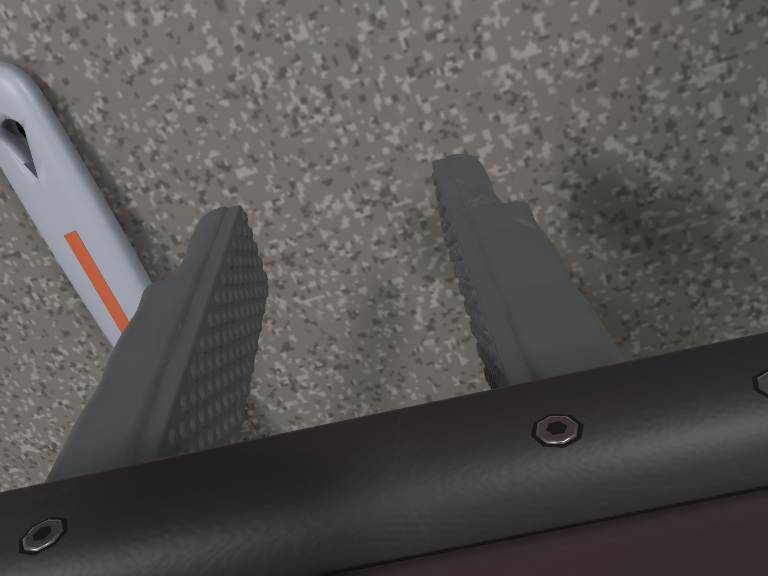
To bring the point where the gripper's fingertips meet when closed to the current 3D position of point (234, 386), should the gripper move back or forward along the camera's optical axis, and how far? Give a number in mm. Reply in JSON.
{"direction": "back", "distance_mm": 44}

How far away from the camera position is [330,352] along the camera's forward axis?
0.954 ft

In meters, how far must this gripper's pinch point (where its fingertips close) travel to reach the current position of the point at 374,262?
0.084

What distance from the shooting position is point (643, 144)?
234 mm

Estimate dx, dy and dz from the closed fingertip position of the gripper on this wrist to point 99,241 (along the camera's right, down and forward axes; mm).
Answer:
(-91, -1, 75)

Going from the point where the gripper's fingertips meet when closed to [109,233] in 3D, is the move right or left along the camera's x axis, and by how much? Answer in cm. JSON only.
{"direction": "left", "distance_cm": 8.7}

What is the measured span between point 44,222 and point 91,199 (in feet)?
0.067

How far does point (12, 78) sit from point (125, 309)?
3.38 inches

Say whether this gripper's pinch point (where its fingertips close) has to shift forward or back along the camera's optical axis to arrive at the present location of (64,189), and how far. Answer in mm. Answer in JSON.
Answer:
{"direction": "forward", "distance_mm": 69}

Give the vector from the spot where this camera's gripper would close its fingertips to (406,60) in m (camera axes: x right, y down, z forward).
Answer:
(0.016, -0.056, 0.046)

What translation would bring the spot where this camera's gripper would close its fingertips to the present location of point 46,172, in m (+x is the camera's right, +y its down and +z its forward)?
(-0.106, -0.024, 0.067)

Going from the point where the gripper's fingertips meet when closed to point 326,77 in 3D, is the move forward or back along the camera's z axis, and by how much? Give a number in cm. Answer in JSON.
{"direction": "forward", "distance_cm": 5.2}

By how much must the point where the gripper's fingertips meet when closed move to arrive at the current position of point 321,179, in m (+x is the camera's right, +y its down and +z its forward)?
(-0.012, -0.022, 0.070)

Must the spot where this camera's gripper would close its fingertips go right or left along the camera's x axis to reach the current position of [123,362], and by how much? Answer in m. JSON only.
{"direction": "left", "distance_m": 0.034}

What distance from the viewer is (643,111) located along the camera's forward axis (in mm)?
229

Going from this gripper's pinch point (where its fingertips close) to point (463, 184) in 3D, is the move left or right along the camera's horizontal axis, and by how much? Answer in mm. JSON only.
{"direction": "right", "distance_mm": 26}

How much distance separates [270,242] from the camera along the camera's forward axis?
0.270 meters

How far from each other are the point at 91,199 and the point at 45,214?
0.72 inches

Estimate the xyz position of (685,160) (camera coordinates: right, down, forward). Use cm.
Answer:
(9.6, -4.1, 23.5)

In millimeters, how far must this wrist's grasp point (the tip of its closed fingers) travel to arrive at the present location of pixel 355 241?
80
